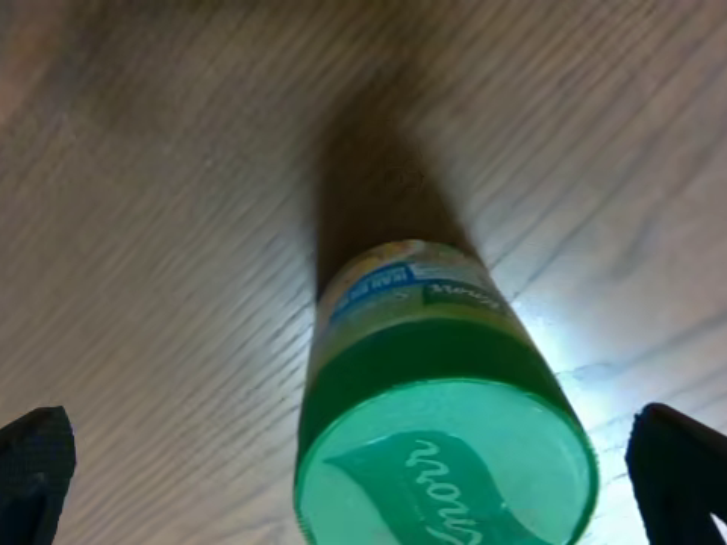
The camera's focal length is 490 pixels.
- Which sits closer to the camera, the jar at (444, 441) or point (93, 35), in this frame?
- the jar at (444, 441)
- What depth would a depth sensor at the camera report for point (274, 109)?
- about 6.1 in
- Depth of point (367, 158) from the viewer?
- about 6.3 in
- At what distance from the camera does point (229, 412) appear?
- about 7.8 in
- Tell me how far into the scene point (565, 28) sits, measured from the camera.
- about 5.8 in
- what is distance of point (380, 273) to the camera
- about 5.7 in
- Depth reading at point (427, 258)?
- about 5.9 in
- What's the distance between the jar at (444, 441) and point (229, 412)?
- about 4.9 in
